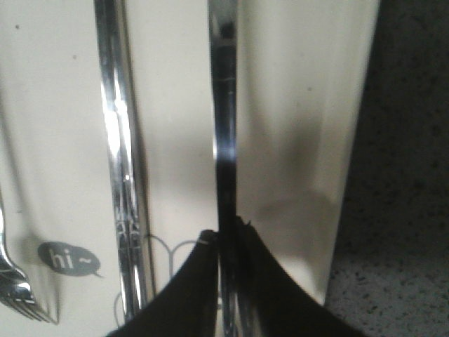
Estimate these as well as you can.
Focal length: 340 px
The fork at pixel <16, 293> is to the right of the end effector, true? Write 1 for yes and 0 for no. 0
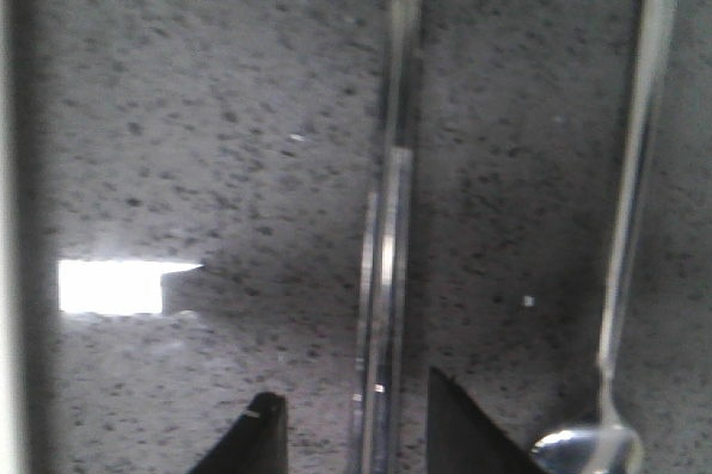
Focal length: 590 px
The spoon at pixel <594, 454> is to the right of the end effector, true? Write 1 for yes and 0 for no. 1
